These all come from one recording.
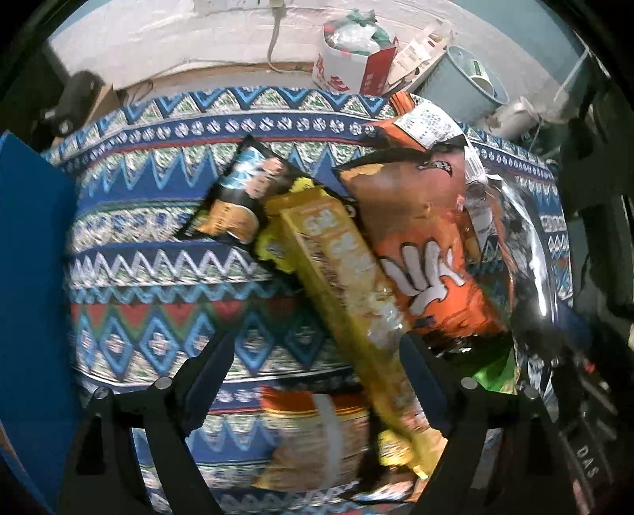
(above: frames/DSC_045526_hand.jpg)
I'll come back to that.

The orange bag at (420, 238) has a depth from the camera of 14.3 centimeters.
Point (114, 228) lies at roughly 13.2 centimeters from the camera.
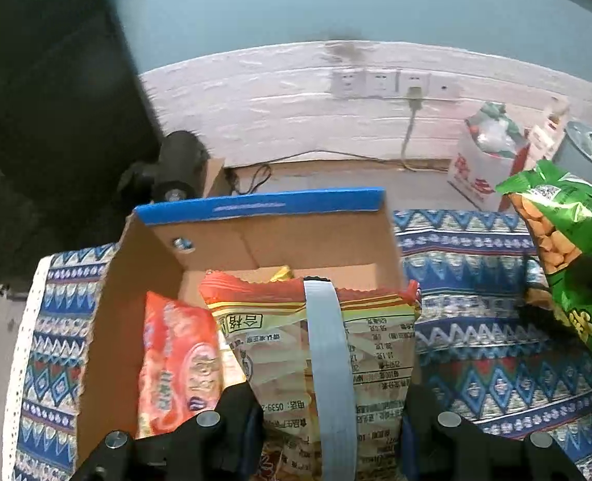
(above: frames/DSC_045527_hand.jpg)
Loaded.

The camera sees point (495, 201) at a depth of 73.3 centimeters.
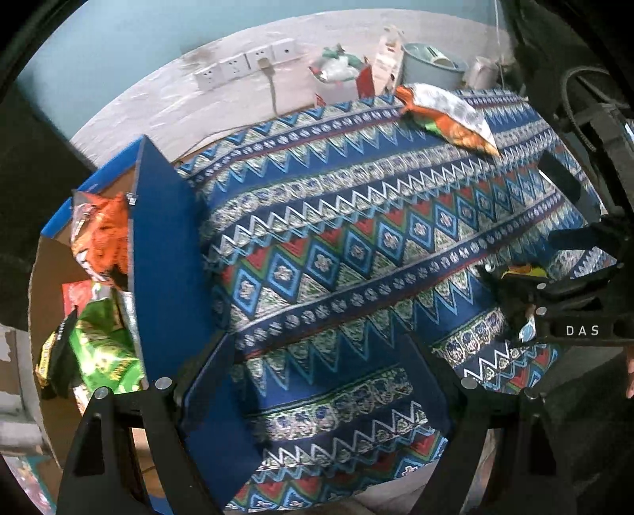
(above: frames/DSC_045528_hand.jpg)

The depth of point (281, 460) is 16.0 centimeters.
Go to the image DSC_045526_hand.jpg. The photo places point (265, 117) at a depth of 16.9 centimeters.
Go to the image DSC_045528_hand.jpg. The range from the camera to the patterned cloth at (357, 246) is 22.3 centimeters.
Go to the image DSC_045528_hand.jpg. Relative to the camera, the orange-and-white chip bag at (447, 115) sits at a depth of 22.6 centimeters.
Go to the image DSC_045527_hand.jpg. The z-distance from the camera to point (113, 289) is 23.1 centimeters.
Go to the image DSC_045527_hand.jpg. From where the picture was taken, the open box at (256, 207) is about 26.1 centimeters away.
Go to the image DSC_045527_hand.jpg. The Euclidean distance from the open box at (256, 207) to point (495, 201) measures 74.1 centimeters.
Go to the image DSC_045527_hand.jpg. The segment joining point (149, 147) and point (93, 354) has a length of 74.6 centimeters.
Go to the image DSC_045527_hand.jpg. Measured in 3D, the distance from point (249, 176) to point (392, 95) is 49.5 centimeters.
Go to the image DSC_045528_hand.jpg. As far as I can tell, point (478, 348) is 17.4 centimeters from the camera.
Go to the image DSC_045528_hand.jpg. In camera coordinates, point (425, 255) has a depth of 22.0 centimeters.
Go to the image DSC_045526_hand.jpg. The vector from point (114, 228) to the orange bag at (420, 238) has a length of 21.5 centimeters.
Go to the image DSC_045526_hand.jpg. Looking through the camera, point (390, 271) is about 14.9 centimeters away.
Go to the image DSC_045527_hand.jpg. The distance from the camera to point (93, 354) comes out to 19.2 centimeters.
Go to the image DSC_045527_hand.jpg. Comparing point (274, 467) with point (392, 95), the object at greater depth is point (392, 95).
